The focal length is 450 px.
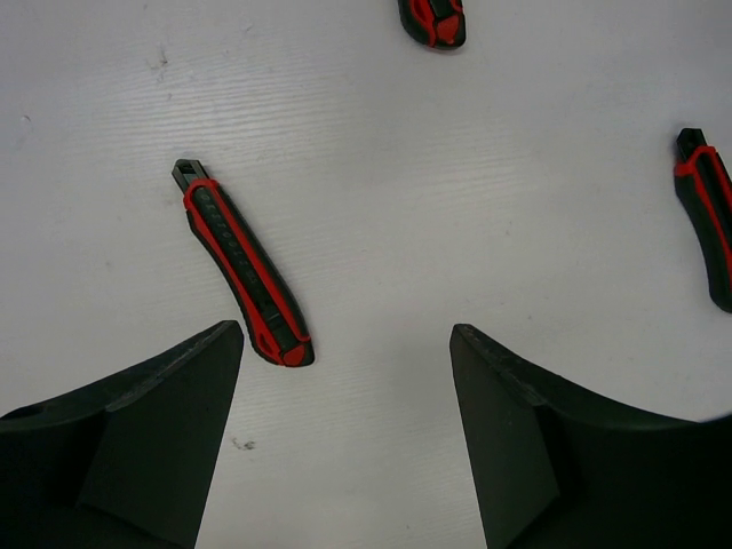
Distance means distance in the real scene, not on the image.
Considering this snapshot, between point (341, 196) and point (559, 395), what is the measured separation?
24.6 cm

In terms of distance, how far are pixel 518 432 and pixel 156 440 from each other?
72mm

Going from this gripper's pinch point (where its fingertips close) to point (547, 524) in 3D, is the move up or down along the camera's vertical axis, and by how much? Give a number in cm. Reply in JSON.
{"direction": "down", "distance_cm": 2.4}

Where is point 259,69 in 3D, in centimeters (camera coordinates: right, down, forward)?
(-6.8, -14.0, 29.4)

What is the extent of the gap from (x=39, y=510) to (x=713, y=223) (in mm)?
408

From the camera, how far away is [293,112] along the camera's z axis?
0.300 meters

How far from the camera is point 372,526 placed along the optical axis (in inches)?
13.77

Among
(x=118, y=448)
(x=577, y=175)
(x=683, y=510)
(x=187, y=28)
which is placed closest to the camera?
(x=683, y=510)

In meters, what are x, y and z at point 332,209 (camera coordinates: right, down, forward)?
(-0.020, -0.050, 0.312)

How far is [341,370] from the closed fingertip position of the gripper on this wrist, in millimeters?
186

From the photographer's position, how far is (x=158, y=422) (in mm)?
91

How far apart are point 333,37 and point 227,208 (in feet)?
0.440

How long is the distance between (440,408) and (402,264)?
0.115 meters

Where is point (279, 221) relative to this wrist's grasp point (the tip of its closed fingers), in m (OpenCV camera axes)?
(-0.051, -0.058, 0.160)

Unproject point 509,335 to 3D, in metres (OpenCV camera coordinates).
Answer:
(0.112, 0.041, 0.337)

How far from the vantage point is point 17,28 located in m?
0.277

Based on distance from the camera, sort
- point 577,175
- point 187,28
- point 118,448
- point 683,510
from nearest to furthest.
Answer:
point 683,510
point 118,448
point 187,28
point 577,175

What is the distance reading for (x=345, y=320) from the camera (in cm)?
32.4

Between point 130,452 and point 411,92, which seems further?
point 411,92

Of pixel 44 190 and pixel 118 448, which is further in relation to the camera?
pixel 44 190

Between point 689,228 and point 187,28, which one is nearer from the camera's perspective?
point 187,28

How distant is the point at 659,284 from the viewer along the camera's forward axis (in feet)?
1.125

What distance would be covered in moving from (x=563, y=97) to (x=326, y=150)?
173 millimetres

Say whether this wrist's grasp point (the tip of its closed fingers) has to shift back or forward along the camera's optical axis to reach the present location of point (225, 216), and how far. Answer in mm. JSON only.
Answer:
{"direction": "forward", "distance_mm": 142}

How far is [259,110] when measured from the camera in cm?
29.7

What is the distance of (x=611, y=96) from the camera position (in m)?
0.318

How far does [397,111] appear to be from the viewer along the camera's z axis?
30.6cm
